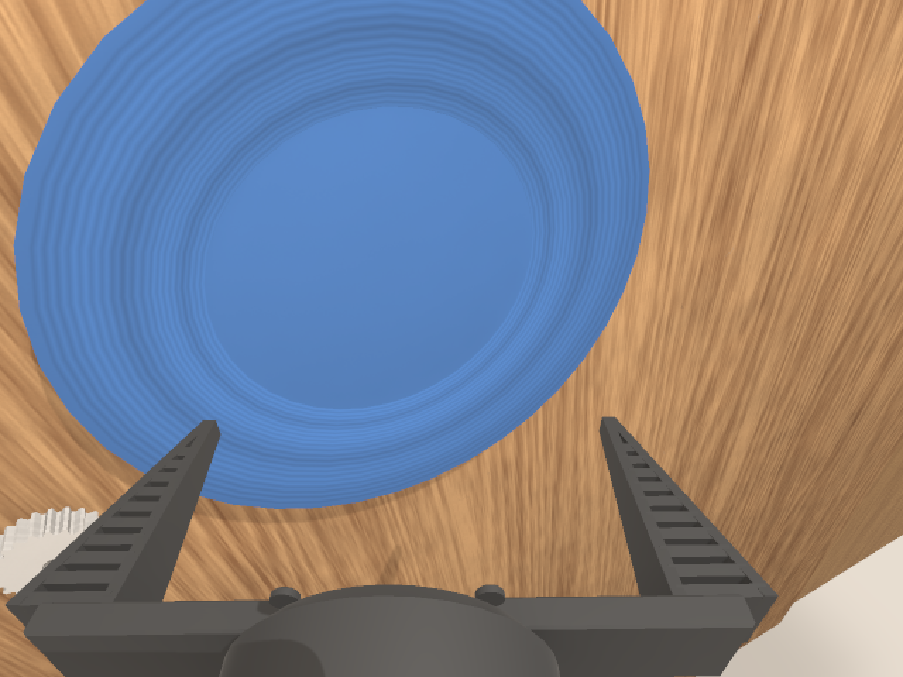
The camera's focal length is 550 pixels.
For the gear, what's the left/right correction for the gripper?
Left: 14 cm.

For the plate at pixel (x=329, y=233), what's the left/right correction for the gripper?
Left: 3 cm.

For the spot at pixel (x=673, y=377), what's the left/right correction for the gripper?
Right: 16 cm.

